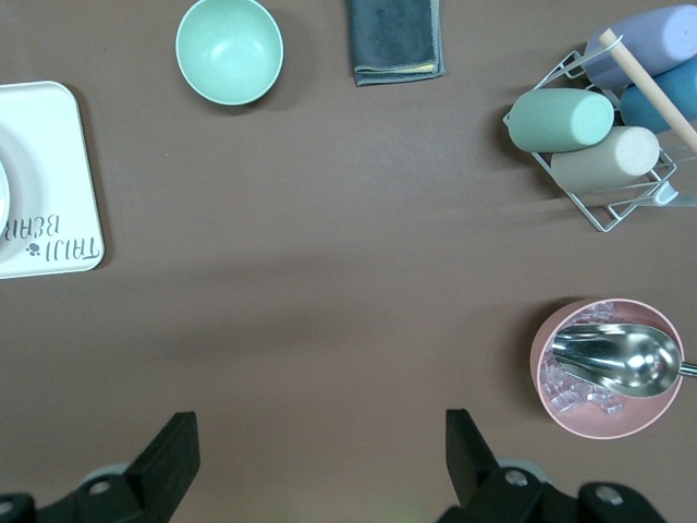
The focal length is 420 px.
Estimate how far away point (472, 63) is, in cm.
58.3
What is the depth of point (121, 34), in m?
0.575
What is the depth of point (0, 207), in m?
0.607
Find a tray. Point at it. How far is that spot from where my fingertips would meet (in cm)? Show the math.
Where the fingertips would meet: pixel (323, 416), depth: about 16.4 cm
Tray: pixel (51, 231), depth: about 61.3 cm
Forward = object depth - fingertip depth = 61.3 - 16.4 = 44.9 cm
Right of the fingertips: about -42.9 cm
Down from the fingertips: about -10.6 cm
Straight-line distance = sqrt(forward^2 + right^2 + down^2) = sqrt(44.9^2 + (-42.9)^2 + (-10.6)^2) = 63.0 cm
